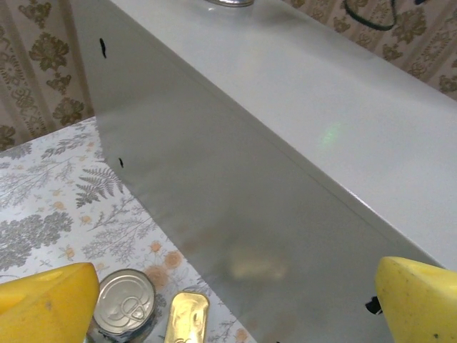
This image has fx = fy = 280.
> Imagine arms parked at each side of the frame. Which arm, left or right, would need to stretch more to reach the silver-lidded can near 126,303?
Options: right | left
right
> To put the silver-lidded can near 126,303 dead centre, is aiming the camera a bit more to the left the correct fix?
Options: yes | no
yes
